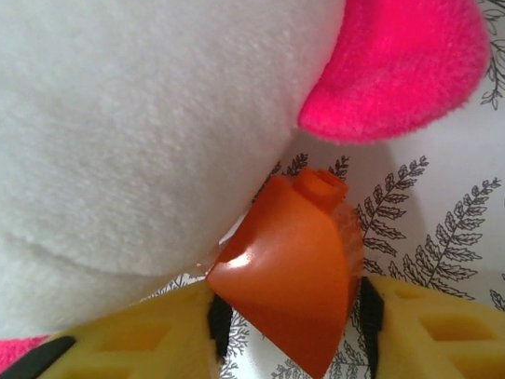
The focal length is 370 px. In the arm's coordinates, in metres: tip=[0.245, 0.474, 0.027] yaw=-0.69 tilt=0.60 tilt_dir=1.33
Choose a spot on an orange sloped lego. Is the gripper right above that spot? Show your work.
Orange sloped lego: pixel (290, 267)
Spot straight below the gripper: (296, 293)
Offset right in the picture ~ 0.004 m
Offset up in the picture ~ 0.011 m
Picture right, in the arm's axes = (cos(yaw), sin(yaw)) = (cos(-0.69), sin(-0.69)) = (0.771, -0.637)
Picture up, in the arm's axes = (-sin(yaw), cos(yaw)) = (0.637, 0.771)
Move = offset right * picture right + offset up * picture up = 0.004 * (0.771, -0.637) + 0.011 * (0.637, 0.771) = (0.010, 0.006) m
Target = tip + move = (0.245, 0.474) + (0.010, 0.006) = (0.255, 0.480) m
Distance to move = sqrt(0.010**2 + 0.006**2) = 0.012 m
Lined up (within 0.02 m)? 0.012 < 0.02, so yes
